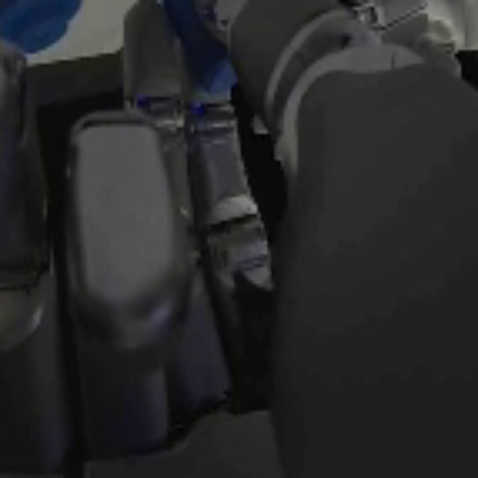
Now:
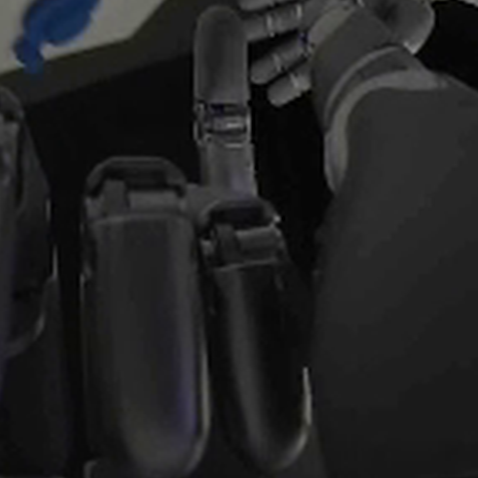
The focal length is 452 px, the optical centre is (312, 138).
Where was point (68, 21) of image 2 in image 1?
[41, 26]
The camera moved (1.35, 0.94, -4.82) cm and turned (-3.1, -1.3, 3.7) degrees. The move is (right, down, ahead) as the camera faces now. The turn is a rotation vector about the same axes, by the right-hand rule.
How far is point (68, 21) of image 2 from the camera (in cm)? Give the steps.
In image 1: (41, 26)
Lens distortion: too large to triangulate
Depth by eye ~ 28.8 cm
